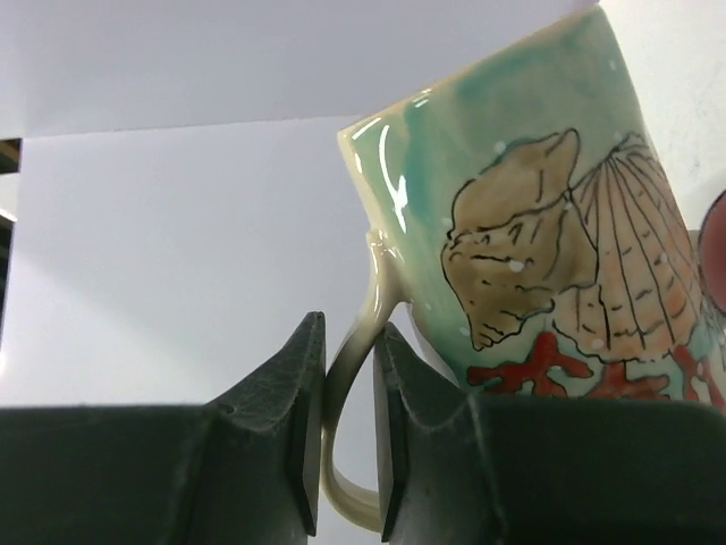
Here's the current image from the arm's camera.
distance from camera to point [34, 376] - 70.6 cm
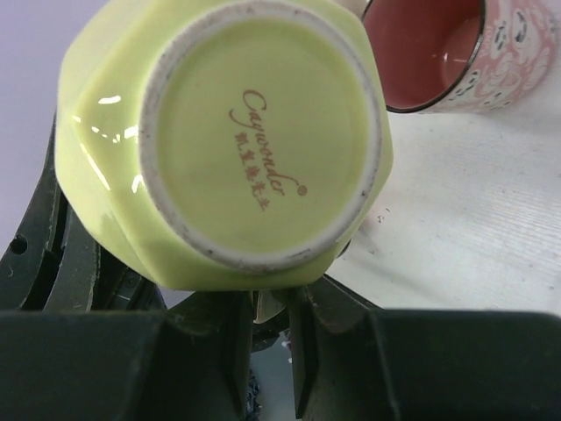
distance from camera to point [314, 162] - 8.4 cm
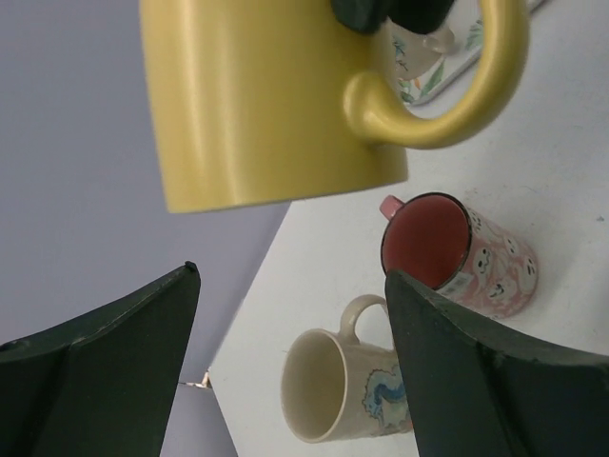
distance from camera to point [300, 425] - 33.1 cm
